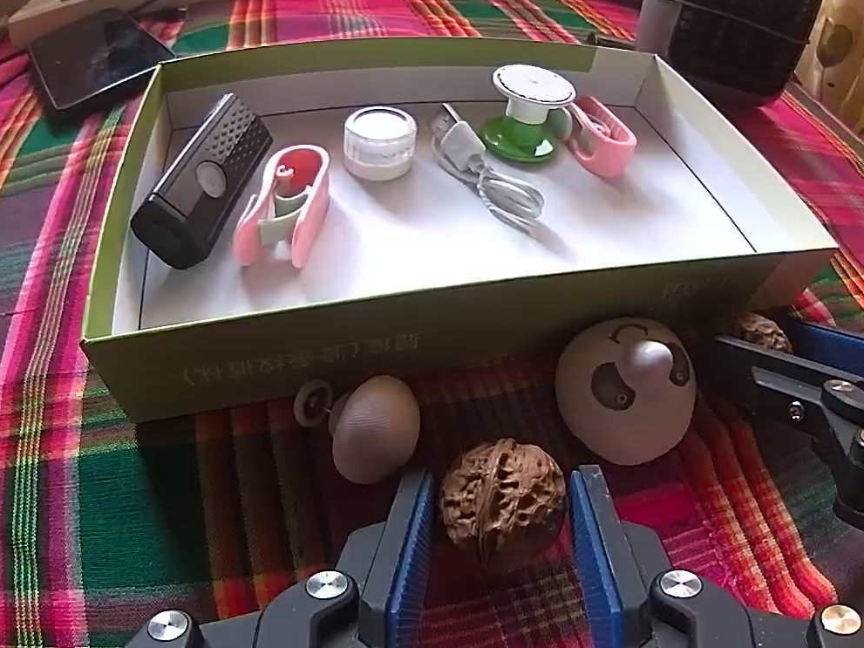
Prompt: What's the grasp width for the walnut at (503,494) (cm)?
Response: About 3 centimetres.

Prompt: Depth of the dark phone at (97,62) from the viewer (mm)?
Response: About 207 millimetres.

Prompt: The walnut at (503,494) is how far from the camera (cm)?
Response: About 11 centimetres.

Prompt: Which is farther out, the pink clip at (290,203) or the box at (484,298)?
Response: The pink clip.

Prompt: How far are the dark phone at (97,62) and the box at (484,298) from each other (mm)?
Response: About 280 millimetres.

